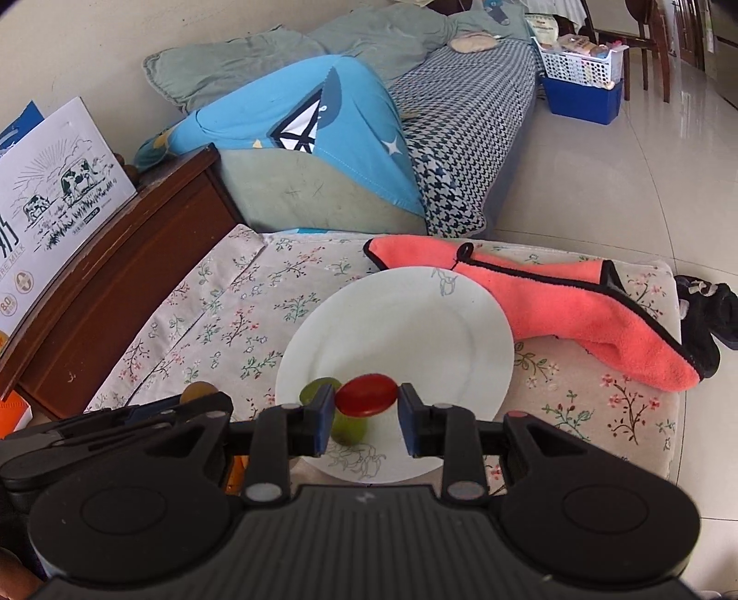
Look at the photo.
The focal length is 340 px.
Input: Work out how far the red tomato at pixel column 367, row 402 is from the camera's viewpoint.
A) 136 mm
B) 267 mm
Output: A
Input: How far is the spot at pixel column 235, row 247 from where the picture was taken?
A) 499 mm
B) 1049 mm
C) 2205 mm
Output: A
Input: How far from the camera would you say the spot at pixel column 364, row 203 is?
A) 209 mm
B) 846 mm
C) 104 mm
D) 421 mm
Output: D
Input: what is distance of the spot at pixel column 401, row 183 to the camera
A) 389 mm
B) 193 mm
Output: A
Input: How far into the scene is the spot at pixel column 83, row 421, counting from the camera?
A) 403 mm
B) 147 mm
C) 244 mm
Output: B
Input: For this image, determine the depth of the spot at pixel column 101, row 291.
A) 364 mm
B) 565 mm
Output: A
Input: Distance of the spot at pixel column 346, row 165 from the lens?
A) 1247 mm
B) 566 mm
C) 840 mm
D) 382 mm
Output: D
